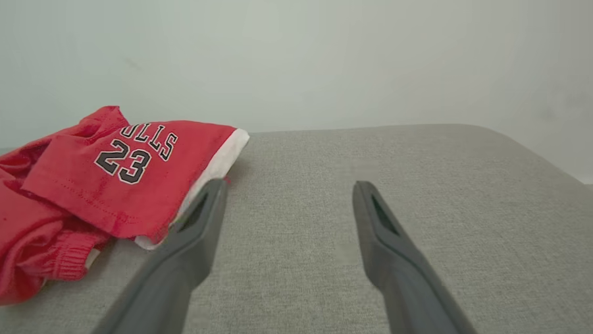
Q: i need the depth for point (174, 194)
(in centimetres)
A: about 25cm
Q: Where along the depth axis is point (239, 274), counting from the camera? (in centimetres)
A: about 23cm
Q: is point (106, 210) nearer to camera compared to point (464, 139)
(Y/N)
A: Y
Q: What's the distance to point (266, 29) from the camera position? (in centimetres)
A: about 57cm
